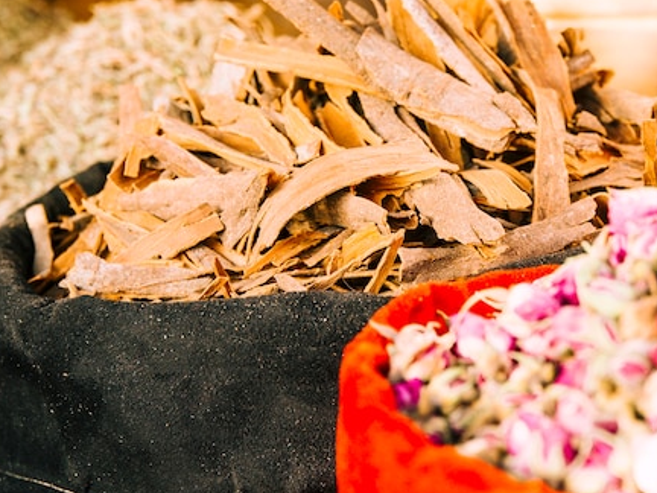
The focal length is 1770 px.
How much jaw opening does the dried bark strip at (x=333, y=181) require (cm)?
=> About 2.1cm.
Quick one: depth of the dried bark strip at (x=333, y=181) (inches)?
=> Somewhere near 38.8in.
